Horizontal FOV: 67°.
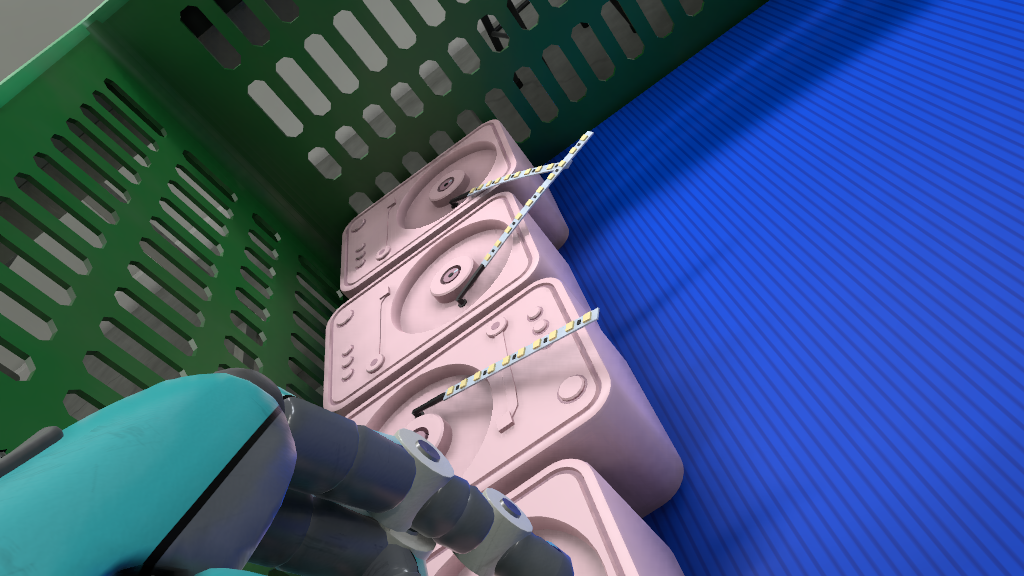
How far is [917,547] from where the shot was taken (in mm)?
200

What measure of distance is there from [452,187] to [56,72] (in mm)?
189

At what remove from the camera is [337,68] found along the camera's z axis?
8.801 feet

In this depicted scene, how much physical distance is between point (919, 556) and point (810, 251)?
127 mm

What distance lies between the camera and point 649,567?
19.7 centimetres

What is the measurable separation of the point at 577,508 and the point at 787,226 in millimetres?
162

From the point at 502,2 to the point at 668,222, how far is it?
0.167 metres

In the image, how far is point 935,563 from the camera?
195mm

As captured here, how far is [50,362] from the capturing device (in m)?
0.235

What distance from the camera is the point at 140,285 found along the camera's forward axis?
30.0cm

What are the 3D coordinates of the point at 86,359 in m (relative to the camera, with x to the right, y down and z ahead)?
(-1.568, 0.264, 2.833)

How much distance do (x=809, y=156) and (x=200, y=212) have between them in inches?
109.76

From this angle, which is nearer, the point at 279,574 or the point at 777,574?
the point at 777,574

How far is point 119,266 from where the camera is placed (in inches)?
11.65

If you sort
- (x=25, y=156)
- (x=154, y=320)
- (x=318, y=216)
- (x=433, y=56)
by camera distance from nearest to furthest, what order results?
1. (x=25, y=156)
2. (x=433, y=56)
3. (x=318, y=216)
4. (x=154, y=320)

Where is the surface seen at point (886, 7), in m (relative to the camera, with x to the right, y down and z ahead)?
(0.182, -0.137, 0.374)

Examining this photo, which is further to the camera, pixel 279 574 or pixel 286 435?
pixel 279 574

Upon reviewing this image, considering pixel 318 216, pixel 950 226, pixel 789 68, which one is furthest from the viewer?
pixel 318 216

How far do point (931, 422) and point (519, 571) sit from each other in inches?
6.31

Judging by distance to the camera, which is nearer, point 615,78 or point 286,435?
point 286,435

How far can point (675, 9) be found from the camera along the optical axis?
448 mm

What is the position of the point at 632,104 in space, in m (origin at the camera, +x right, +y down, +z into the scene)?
(0.072, -0.110, 0.460)

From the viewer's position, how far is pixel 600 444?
0.234 metres
